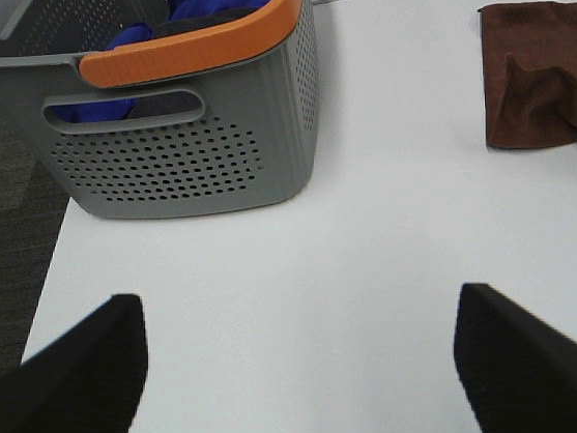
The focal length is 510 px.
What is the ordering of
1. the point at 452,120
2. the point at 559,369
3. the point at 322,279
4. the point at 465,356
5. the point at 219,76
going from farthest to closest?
the point at 452,120, the point at 322,279, the point at 219,76, the point at 465,356, the point at 559,369

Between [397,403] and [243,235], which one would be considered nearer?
[397,403]

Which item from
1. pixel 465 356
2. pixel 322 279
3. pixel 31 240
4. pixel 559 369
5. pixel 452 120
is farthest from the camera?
pixel 31 240

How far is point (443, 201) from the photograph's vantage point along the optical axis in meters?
0.447

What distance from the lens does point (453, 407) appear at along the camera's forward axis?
1.126ft

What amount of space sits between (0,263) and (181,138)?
4.201ft

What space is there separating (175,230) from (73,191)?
0.095 meters

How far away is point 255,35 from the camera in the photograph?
0.323 m

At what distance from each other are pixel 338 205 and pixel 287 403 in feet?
0.582

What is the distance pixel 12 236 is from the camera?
149.6 centimetres

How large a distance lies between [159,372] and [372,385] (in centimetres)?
15.9

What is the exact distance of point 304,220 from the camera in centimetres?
46.0

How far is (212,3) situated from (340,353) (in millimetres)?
443

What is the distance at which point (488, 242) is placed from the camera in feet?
1.357

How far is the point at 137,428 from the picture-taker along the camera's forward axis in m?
0.373

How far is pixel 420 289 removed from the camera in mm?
399

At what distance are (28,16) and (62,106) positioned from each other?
5.73 inches

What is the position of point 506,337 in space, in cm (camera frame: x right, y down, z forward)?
(4.0, 2.2, 9.6)

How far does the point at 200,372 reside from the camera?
15.33 inches

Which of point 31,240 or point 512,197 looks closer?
point 512,197

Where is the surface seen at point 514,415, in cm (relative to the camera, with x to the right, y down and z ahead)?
(4.1, 3.6, 9.5)

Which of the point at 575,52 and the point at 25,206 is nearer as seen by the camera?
the point at 575,52

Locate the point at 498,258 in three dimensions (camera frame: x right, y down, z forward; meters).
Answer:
(0.165, 0.033, 0.403)
